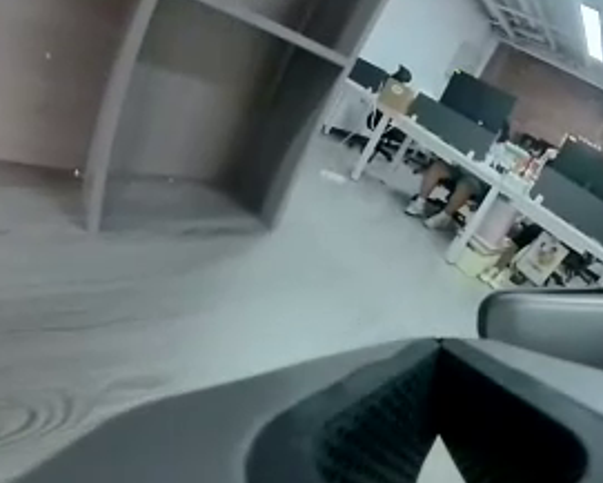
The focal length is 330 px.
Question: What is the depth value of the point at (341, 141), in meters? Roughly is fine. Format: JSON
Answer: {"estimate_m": 2.89}

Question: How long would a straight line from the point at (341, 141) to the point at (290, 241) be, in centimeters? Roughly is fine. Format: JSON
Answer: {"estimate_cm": 267}

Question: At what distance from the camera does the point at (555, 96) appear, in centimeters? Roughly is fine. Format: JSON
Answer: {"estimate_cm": 264}

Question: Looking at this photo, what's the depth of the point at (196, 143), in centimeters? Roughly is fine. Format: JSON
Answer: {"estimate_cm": 38}

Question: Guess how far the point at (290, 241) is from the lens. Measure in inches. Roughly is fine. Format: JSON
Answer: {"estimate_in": 15}

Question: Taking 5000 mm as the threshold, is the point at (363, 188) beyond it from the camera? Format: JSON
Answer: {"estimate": false}

